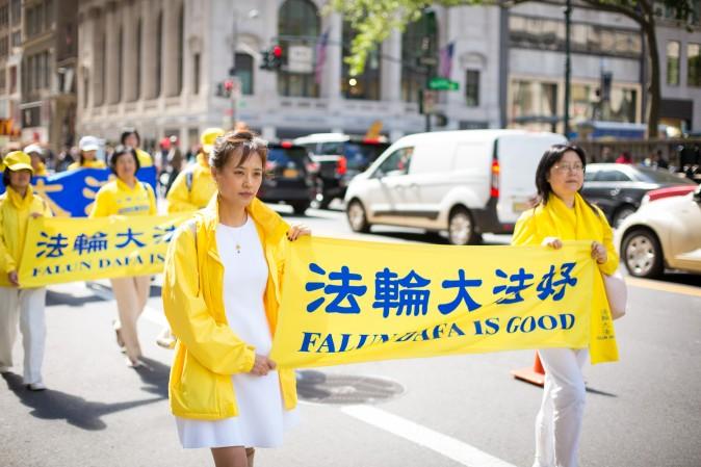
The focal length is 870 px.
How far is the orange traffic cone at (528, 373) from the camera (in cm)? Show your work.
Edges: (535, 351), (535, 385)
Real size: about 26.2 cm
Size in the image = 385 - 351 = 34 px
Distance = focal length * real size / size in the image = 870 * 26.2 / 34 = 670.4 cm
